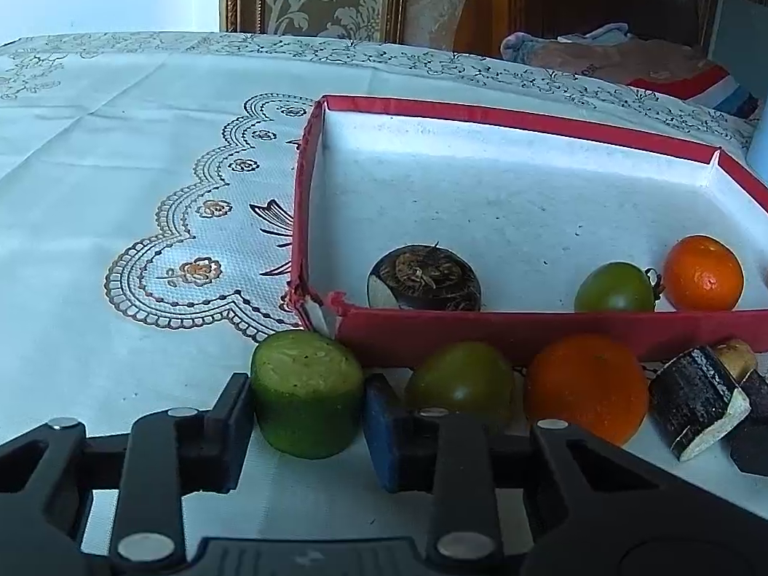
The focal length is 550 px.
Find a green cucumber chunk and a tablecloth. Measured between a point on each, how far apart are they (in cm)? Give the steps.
Green cucumber chunk: at (306, 402), depth ≈ 13.7 cm
Tablecloth: at (21, 223), depth ≈ 25.5 cm
Offset across the image ≈ 15.7 cm
Depth offset = 25.5 - 13.7 = 11.8 cm
Straight-line distance = √(offset across the image² + depth offset²) = √(15.7² + 11.8²) = 19.6 cm
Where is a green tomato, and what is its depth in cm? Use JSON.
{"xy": [461, 381], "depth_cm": 15.0}
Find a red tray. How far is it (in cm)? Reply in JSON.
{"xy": [483, 328], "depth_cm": 16.6}
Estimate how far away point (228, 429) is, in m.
0.109
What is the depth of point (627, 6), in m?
1.476
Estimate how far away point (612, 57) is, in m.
1.116
